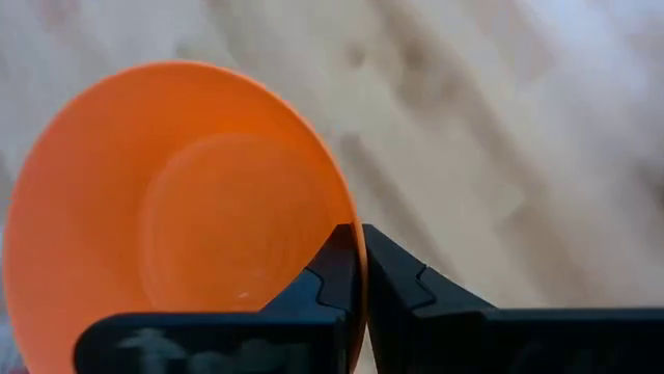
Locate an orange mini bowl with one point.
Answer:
(177, 209)

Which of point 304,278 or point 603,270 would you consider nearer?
point 304,278

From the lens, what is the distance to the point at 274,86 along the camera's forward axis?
11.37 inches

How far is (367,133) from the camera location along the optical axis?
0.281 metres

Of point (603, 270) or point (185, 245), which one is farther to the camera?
point (603, 270)

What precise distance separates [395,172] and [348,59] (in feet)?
0.343

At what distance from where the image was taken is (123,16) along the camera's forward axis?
11.85 inches

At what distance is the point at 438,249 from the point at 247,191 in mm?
185

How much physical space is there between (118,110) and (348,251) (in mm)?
96

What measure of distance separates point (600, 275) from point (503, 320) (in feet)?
0.993

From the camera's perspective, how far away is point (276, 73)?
0.950 feet

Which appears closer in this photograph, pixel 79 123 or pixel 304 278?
pixel 304 278

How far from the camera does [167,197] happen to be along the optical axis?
142 millimetres

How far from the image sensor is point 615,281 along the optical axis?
262mm

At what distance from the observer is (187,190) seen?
5.57 inches

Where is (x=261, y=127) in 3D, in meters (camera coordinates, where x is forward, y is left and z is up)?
(0.131, 0.026, 0.022)

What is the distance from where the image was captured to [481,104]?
10.96 inches

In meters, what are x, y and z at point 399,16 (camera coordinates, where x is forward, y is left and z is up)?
(0.288, -0.060, 0.144)
